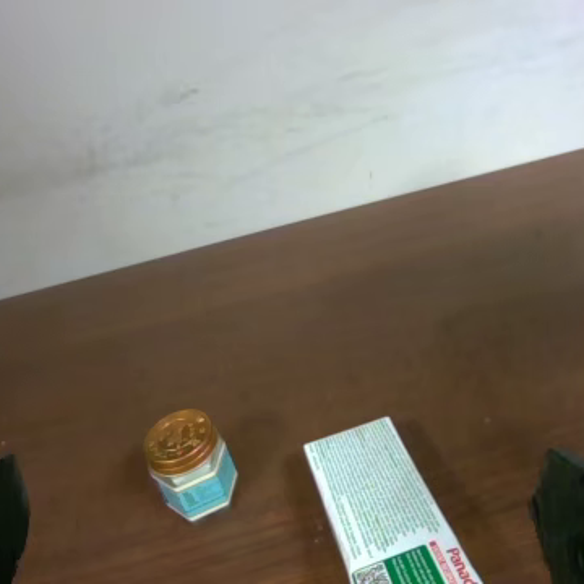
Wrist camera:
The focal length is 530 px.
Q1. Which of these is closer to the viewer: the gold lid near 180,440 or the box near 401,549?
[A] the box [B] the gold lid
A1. [A]

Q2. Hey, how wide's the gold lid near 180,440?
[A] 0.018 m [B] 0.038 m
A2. [B]

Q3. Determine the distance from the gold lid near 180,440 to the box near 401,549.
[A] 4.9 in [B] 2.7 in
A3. [A]

